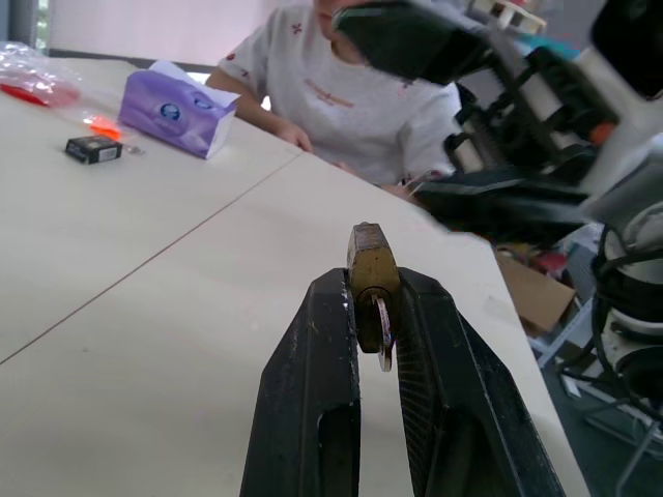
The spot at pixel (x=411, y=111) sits 0.822 m from the camera.
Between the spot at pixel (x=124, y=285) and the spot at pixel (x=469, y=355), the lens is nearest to the spot at pixel (x=469, y=355).
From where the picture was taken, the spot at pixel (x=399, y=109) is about 0.824 m away.
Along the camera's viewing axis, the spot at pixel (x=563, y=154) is 0.143 m out.
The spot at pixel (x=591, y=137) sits 0.141 m from the camera.
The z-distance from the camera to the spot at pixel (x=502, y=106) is 0.162 m.
